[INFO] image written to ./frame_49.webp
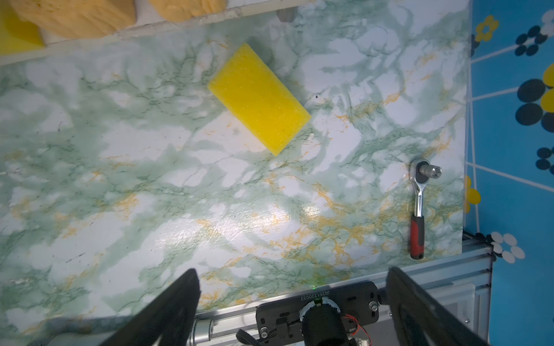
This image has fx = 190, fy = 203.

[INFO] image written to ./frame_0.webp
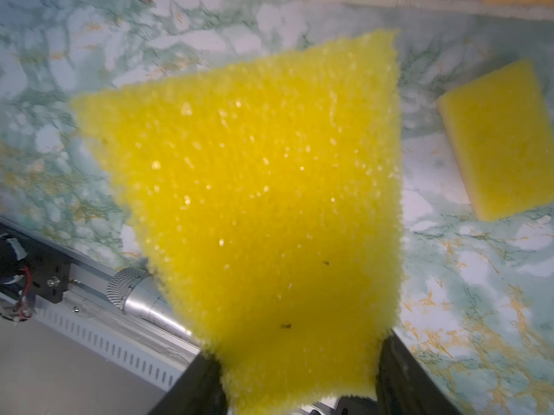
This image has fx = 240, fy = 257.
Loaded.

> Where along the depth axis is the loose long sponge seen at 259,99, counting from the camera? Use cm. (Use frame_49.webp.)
The distance between the lens and the loose long sponge seen at 259,99 is 23.6cm.
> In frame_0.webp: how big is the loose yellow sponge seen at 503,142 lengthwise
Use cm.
The overall length of the loose yellow sponge seen at 503,142 works out to 11.5cm.
